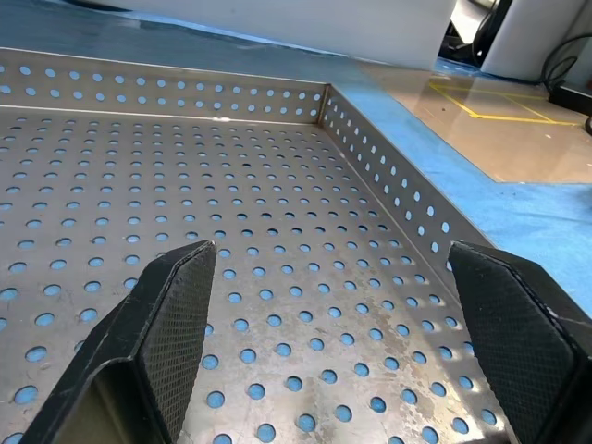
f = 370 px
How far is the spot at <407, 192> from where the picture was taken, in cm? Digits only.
23.0
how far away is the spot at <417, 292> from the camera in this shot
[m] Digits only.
0.190
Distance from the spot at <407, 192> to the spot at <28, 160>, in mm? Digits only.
230
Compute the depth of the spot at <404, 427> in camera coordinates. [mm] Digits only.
132
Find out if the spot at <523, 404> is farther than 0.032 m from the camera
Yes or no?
yes
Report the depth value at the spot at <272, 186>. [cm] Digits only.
24.1
